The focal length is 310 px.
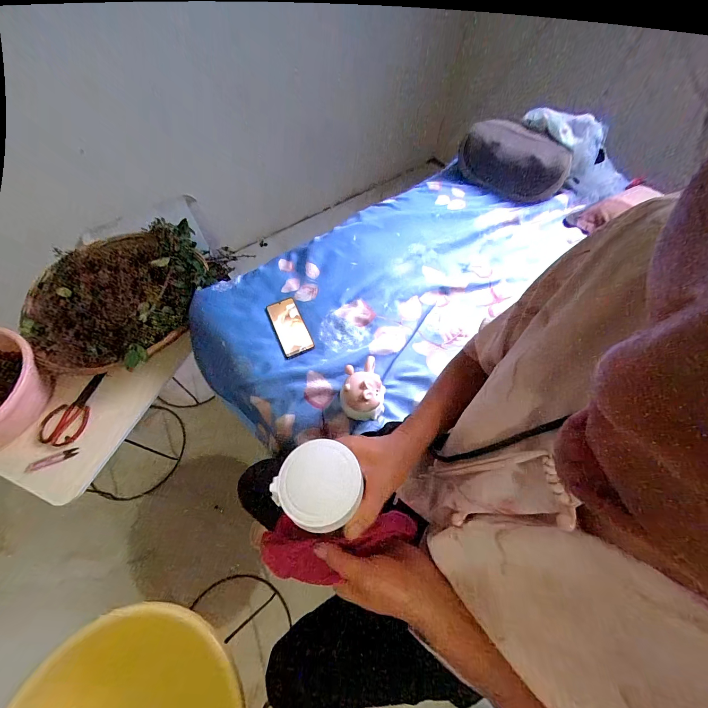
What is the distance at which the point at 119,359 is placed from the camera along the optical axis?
780 mm

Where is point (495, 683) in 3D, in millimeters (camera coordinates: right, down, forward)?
(129, 300, 279)

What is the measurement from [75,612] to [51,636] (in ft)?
0.255

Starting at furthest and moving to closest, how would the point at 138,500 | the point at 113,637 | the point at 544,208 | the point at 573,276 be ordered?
the point at 138,500
the point at 544,208
the point at 113,637
the point at 573,276

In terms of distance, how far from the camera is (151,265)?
2.889ft

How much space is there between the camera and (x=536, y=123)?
0.943 metres

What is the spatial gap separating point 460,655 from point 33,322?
3.573ft

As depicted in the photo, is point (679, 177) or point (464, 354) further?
point (679, 177)

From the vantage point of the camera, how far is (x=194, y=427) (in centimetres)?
119.2

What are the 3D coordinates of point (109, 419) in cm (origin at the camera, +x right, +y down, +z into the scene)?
(-61.0, 16.3, 76.5)

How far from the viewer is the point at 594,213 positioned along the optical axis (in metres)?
0.956

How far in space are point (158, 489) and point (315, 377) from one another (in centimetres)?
84.0

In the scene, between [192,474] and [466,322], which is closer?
[466,322]

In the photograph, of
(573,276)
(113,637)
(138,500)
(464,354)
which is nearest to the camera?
(573,276)

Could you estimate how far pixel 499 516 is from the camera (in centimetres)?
26.0

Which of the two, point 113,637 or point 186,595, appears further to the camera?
point 186,595

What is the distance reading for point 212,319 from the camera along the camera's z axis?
760 millimetres

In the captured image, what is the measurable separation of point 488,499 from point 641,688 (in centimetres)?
12.5

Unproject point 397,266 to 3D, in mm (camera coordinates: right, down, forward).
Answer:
(122, -245, 858)

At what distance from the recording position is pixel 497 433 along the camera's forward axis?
0.285 metres

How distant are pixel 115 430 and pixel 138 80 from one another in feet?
3.612

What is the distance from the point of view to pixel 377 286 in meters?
0.829

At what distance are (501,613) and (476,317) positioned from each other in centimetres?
65.4
